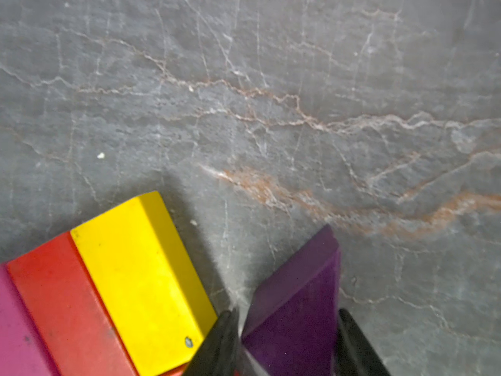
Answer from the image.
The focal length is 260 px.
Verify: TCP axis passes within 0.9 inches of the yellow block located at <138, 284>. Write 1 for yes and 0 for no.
0
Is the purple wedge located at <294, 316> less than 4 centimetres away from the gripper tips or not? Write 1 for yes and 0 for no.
1
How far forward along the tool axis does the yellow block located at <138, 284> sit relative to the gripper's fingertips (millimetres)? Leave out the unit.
6
